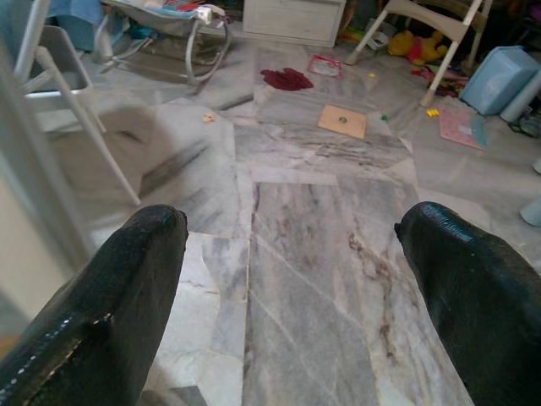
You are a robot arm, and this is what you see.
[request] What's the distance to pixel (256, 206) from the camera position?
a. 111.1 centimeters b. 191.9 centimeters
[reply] a.
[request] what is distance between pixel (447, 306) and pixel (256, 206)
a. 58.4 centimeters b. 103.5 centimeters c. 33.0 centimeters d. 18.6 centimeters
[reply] b.
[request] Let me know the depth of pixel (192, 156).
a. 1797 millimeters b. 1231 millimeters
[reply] b.
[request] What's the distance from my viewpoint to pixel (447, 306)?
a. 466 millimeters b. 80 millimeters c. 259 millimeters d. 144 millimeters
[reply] b.
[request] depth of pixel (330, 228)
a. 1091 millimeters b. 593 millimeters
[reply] a.
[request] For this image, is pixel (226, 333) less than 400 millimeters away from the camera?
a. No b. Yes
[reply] a.
